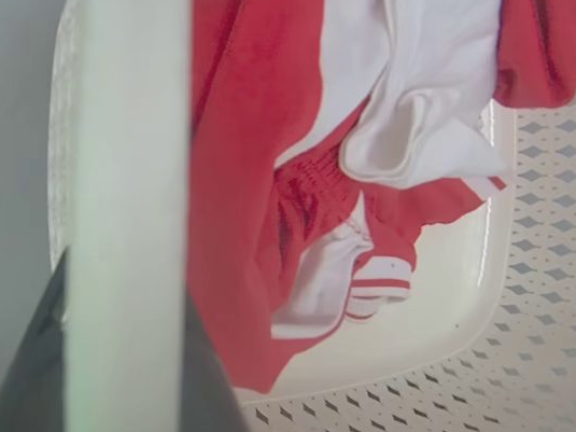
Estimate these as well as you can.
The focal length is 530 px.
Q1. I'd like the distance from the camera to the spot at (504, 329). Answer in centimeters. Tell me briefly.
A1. The z-distance from the camera to the spot at (504, 329) is 34.4 centimeters.

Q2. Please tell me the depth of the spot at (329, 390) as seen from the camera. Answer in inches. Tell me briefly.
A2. The range from the camera to the spot at (329, 390) is 11.6 inches.

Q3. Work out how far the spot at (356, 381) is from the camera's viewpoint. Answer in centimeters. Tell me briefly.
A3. The z-distance from the camera to the spot at (356, 381) is 30.4 centimeters.

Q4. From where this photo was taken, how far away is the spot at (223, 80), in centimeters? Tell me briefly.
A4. In camera coordinates, the spot at (223, 80) has a depth of 16.2 centimeters.

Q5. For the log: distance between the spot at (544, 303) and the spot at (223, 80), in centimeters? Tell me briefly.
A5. Measured in 3D, the distance from the spot at (544, 303) to the spot at (223, 80) is 25.4 centimeters.

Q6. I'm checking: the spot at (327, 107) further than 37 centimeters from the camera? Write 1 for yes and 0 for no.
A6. 0

